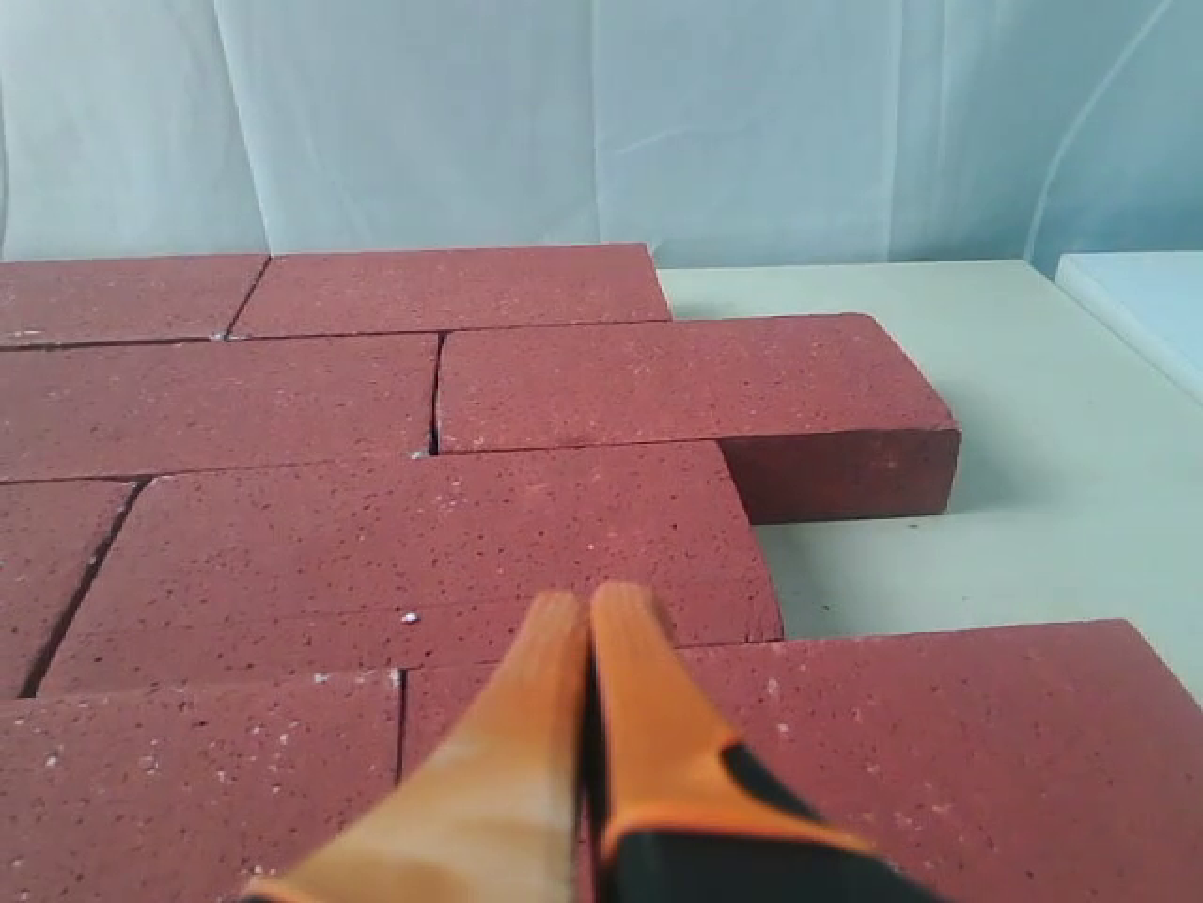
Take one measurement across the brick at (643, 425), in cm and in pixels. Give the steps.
Physical span ≈ 22.8 cm
Opposite edges: (441, 435), (948, 411)
Apparent span = sqrt((948 - 441)^2 + (435 - 411)^2) = 508 px
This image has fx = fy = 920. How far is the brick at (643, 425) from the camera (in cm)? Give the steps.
Depth = focal length * physical span / apparent span = 920 * 22.8 / 508 = 41.3 cm
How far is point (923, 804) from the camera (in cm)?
24.9
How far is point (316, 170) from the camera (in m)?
0.68
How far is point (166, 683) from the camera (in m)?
0.28
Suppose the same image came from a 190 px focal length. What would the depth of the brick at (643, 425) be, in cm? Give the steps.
Depth = focal length * physical span / apparent span = 190 * 22.8 / 508 = 8.5 cm
